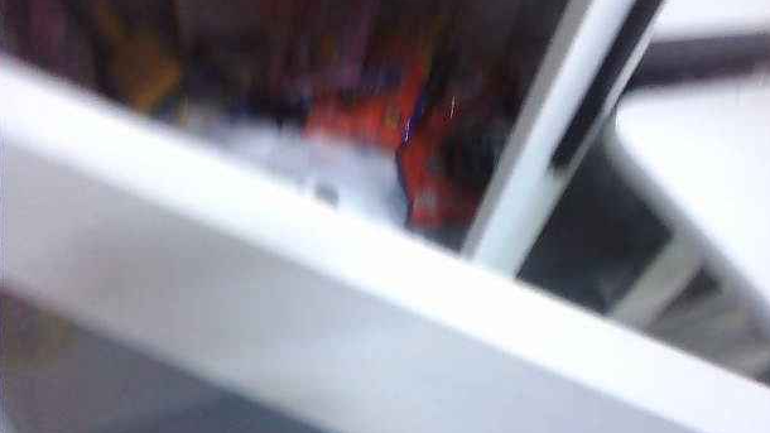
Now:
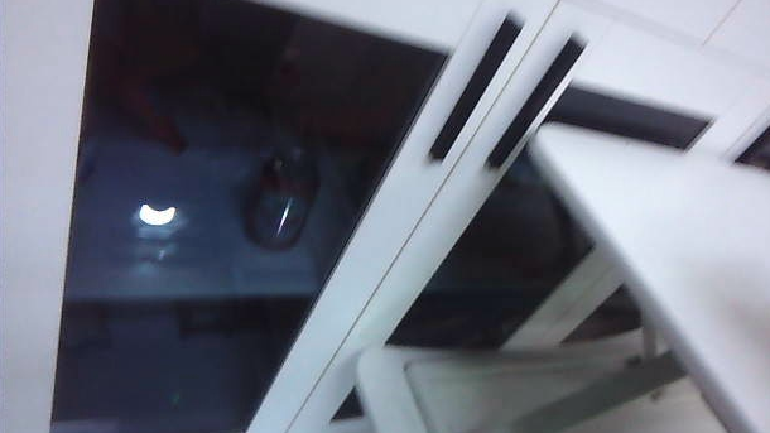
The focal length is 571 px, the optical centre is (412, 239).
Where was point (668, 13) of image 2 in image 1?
out of view
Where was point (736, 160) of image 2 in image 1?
out of view
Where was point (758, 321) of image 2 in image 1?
out of view
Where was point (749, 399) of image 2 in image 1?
out of view
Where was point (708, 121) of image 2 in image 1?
out of view
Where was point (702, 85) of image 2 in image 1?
out of view
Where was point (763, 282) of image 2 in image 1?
out of view
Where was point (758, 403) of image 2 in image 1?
out of view
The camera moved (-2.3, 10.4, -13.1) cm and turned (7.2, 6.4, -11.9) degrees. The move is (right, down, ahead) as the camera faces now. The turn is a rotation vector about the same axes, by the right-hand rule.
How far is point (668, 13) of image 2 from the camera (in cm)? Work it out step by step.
Same point in image 1: out of view, so can't triangulate
Depth ≈ 52.8 cm
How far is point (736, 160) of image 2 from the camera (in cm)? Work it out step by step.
Same point in image 1: out of view, so can't triangulate
Depth ≈ 71.9 cm
